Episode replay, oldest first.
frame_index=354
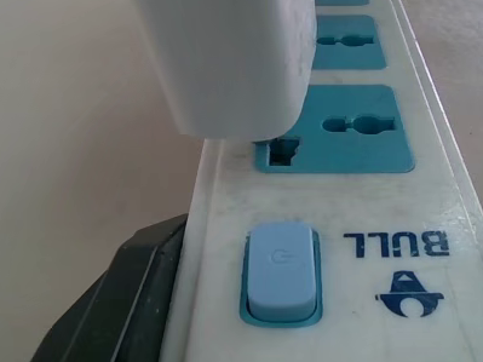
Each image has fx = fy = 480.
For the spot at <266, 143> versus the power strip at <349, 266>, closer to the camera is the power strip at <349, 266>.
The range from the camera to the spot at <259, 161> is 4 in.
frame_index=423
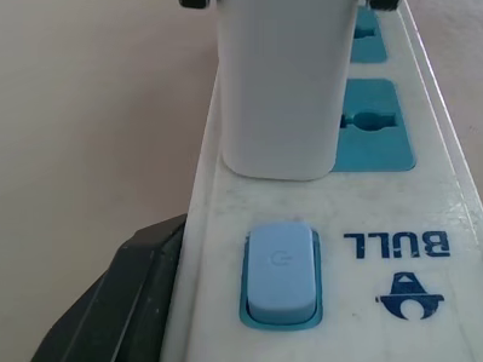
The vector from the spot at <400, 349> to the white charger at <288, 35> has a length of 2 in.
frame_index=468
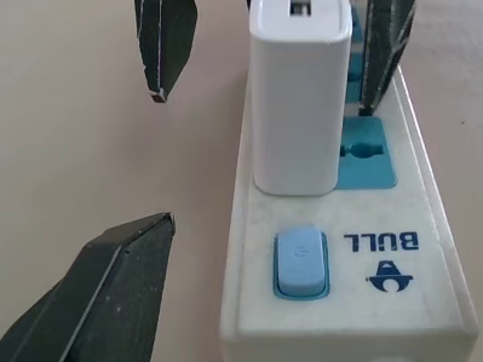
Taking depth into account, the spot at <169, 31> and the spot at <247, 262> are 4 in apart.
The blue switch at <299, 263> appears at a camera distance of 4 in.
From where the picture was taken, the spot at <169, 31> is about 7 in away.
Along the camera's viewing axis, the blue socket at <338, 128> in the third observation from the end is 4 in out.
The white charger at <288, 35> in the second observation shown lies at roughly 3 in from the camera.
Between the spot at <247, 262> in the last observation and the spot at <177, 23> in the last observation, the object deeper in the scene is the spot at <177, 23> in the last observation.
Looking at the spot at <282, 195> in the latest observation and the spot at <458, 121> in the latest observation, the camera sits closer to the spot at <282, 195> in the latest observation.
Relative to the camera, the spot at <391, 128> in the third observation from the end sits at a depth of 4 in.
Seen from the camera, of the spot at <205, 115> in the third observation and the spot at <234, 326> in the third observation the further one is the spot at <205, 115> in the third observation.
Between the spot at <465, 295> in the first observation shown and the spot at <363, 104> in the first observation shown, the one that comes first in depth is the spot at <465, 295> in the first observation shown.
